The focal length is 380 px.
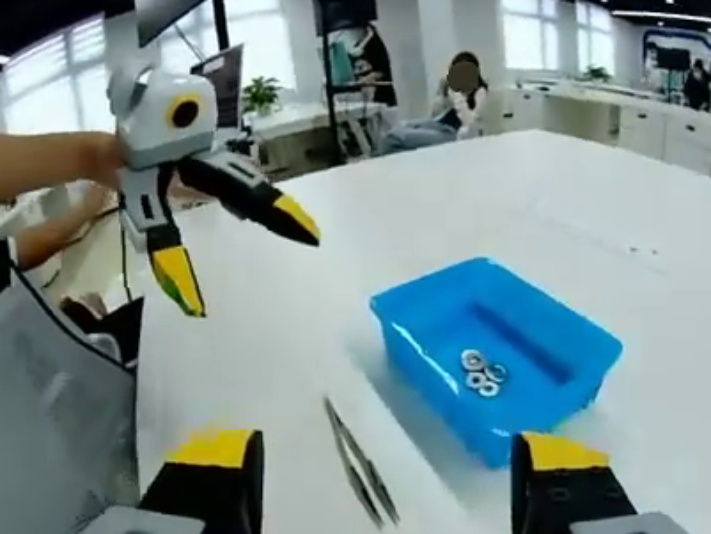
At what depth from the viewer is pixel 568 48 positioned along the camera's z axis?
15.032 ft

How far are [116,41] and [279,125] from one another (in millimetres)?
3062

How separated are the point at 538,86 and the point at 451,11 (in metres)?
1.42

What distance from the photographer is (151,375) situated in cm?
33.4

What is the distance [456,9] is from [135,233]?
4434mm

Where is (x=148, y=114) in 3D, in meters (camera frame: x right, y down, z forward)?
(-0.151, -0.108, 0.223)

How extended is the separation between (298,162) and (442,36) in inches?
100.94

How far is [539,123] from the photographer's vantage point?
2.83 metres

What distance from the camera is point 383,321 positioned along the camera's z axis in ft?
0.97

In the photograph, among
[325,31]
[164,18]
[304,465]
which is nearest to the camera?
[304,465]

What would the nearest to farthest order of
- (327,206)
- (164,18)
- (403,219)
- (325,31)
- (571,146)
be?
(403,219) < (327,206) < (164,18) < (571,146) < (325,31)

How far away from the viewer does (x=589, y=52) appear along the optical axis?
4637mm

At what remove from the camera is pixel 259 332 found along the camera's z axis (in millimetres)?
378

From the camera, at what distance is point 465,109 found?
2179 mm

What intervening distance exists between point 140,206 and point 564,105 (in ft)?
10.94

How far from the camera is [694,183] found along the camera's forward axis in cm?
59.7

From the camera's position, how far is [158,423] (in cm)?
27.7

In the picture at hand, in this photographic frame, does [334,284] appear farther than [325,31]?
No

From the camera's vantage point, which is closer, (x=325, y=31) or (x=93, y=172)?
(x=93, y=172)

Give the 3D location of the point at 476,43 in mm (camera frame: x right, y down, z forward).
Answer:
(1345, -2619, 3648)

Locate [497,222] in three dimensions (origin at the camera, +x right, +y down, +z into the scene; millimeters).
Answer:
(210, -66, 526)

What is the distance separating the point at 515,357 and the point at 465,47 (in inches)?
171.27

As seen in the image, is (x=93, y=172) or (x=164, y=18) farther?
(x=164, y=18)
